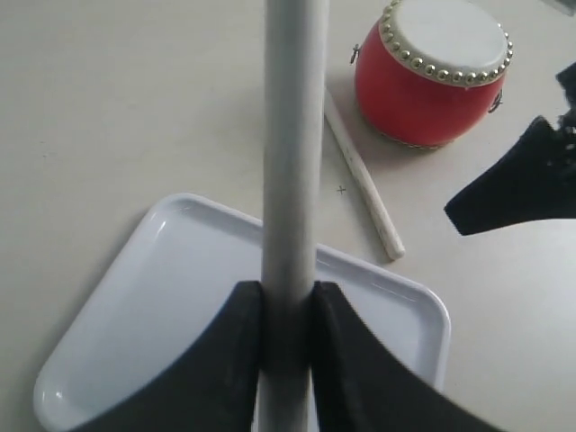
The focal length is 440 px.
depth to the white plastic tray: 36.1 centimetres
